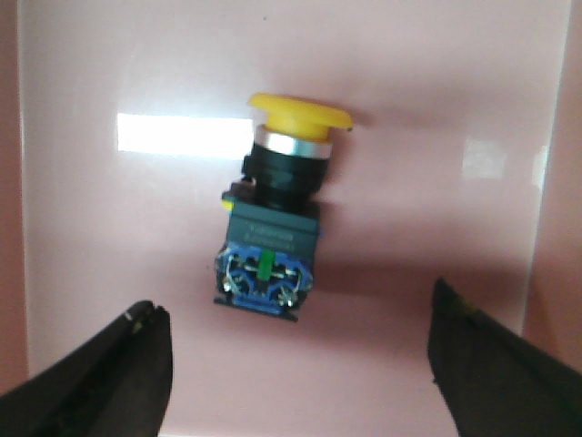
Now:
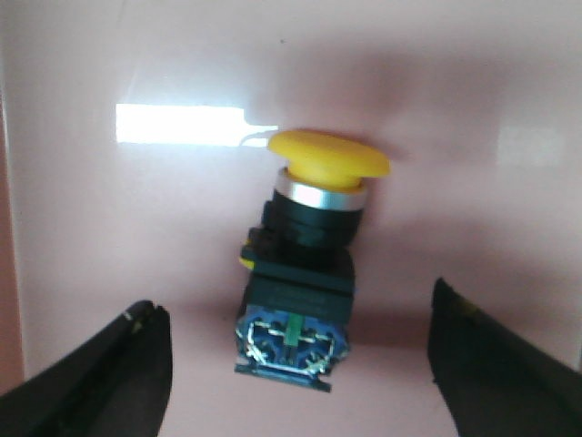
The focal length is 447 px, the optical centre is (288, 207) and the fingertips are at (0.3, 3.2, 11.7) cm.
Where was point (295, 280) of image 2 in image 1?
[267, 220]
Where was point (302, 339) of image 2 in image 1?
[273, 274]
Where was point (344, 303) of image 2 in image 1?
[309, 240]
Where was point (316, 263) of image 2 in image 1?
[287, 206]
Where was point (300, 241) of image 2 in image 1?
[273, 184]
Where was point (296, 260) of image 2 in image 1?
[270, 203]
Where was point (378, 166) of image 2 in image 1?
[343, 119]
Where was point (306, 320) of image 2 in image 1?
[276, 256]
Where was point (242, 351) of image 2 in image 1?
[221, 287]
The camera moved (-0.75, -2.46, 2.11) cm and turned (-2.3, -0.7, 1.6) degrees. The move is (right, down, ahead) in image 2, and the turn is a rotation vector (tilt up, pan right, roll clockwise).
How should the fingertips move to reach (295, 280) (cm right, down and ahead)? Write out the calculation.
Match in image 1: (267, 220)
Lens distortion: small
With the camera's turn undone = (267, 220) rotated by (2.3, 0.7, -1.6) degrees = (273, 203)
Shift in y = 203 − 280 = -77 px
Pixels from centre = 203 − 207 = -4 px
Depth = (focal length × move down − pixels from centre × move ahead) / shift = (447 × (-2.46) − (-4) × 2.11) / (-77) = (-1099.62 − (-8.44)) / (-77) = -1091.18 / (-77) = 14.2 cm
Right of the camera = (x − centre x) × depth / focal length = (295 − 288) × 14.2 / 447 = 0.2 cm
Down from the camera = (y − centre y) × depth / focal length = (280 − 207) × 14.2 / 447 = 2.3 cm
From the fingertips = (right, down, depth) − fingertips = (0.2, 2.3, 14.2) − (0.3, 3.2, 11.7) = (-0.1, -0.9, 2.5) cm
Would closing now pinch that exact spot? no
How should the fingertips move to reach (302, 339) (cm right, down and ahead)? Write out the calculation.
Match in image 1: (273, 274)
Lens distortion: small
With the camera's turn undone = (273, 274) rotated by (2.3, 0.7, -1.6) degrees = (280, 256)
Shift in y = 256 − 339 = -83 px
Pixels from centre = 256 − 207 = 49 px
Depth = (focal length × move down − pixels from centre × move ahead) / shift = (447 × (-2.46) − 49 × 2.11) / (-83) = (-1099.62 − 103.39) / (-83) = -1203.01 / (-83) = 14.5 cm
Right of the camera = (x − centre x) × depth / focal length = (302 − 288) × 14.5 / 447 = 0.5 cm
Down from the camera = (y − centre y) × depth / focal length = (339 − 207) × 14.5 / 447 = 4.3 cm
From the fingertips = (right, down, depth) − fingertips = (0.5, 4.3, 14.5) − (0.3, 3.2, 11.7) = (0.2, 1.1, 2.8) cm
Would closing now pinch that exact spot? no
